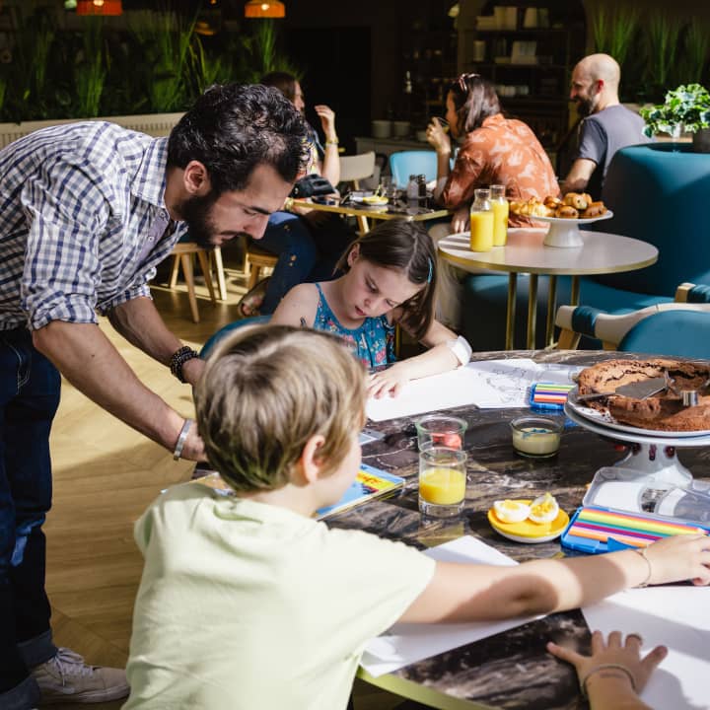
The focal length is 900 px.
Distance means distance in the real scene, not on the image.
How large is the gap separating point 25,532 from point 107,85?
5.07 m

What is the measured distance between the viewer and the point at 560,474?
1.54 metres

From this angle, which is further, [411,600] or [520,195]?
[520,195]

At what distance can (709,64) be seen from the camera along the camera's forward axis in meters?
7.21

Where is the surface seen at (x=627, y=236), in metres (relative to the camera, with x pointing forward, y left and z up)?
(4.33, -1.32, 0.57)

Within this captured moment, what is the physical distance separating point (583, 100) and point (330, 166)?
1600mm

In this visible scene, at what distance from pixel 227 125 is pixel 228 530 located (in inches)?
34.8

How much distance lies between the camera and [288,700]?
1.00m

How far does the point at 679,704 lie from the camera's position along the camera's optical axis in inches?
38.6

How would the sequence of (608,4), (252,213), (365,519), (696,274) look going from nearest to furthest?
1. (365,519)
2. (252,213)
3. (696,274)
4. (608,4)

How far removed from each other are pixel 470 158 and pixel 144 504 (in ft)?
7.91

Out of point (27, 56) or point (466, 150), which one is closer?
point (466, 150)

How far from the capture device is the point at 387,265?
7.32 feet

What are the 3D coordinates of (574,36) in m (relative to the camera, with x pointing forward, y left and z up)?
(8.82, -2.16, 3.13)

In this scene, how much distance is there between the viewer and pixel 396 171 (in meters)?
5.91

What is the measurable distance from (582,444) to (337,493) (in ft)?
2.34

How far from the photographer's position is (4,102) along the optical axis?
5.95 meters

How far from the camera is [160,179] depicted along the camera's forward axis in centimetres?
168

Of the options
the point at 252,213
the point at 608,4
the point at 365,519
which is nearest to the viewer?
the point at 365,519

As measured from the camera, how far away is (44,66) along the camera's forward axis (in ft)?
19.6

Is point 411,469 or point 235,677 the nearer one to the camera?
point 235,677

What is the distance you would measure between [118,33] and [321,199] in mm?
5766

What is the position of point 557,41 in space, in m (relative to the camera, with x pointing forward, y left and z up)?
(8.95, -2.03, 3.13)
